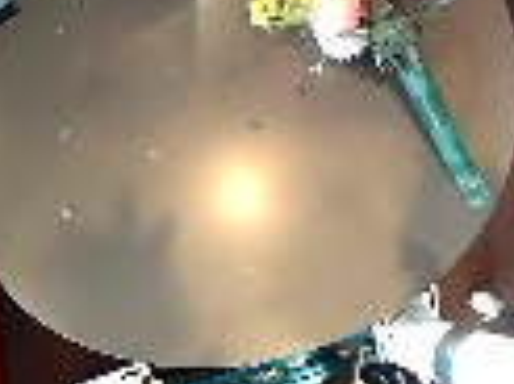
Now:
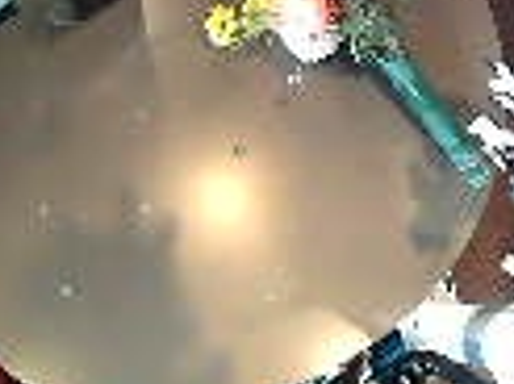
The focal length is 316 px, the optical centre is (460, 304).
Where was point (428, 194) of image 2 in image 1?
[425, 205]
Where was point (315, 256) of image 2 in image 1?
[303, 240]
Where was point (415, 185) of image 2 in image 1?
[414, 195]
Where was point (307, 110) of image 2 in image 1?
[324, 103]
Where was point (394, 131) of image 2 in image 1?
[403, 139]
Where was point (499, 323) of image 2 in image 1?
[474, 342]
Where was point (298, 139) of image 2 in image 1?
[311, 128]
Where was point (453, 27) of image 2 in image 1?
[479, 56]
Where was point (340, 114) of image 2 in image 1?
[355, 114]
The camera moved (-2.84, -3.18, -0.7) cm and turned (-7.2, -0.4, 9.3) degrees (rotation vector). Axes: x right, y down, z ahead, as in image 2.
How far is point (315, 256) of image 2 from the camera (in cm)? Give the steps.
Match in image 1: (303, 240)
Lens distortion: too large to triangulate
Depth ≈ 34.6 cm
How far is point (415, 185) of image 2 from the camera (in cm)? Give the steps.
Match in image 1: (414, 195)
Lens distortion: too large to triangulate
Depth ≈ 42.7 cm
